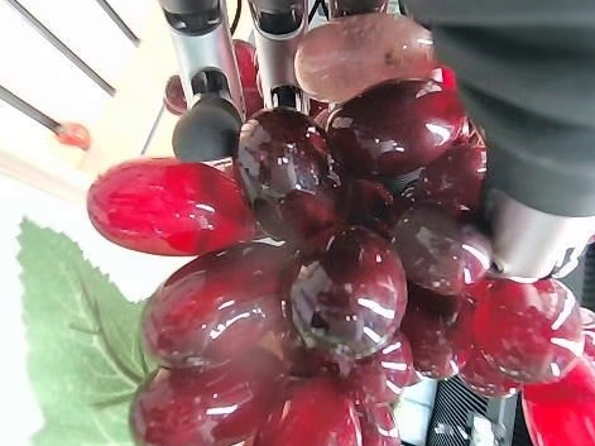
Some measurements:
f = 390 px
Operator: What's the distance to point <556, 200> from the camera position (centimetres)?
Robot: About 6.2 cm
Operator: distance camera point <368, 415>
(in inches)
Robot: About 3.6 in
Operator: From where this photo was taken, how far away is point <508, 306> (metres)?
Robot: About 0.086 m
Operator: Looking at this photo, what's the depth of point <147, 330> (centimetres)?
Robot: About 8.7 cm
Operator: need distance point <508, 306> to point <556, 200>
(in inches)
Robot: About 1.3 in
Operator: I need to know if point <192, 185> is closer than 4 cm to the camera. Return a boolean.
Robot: False
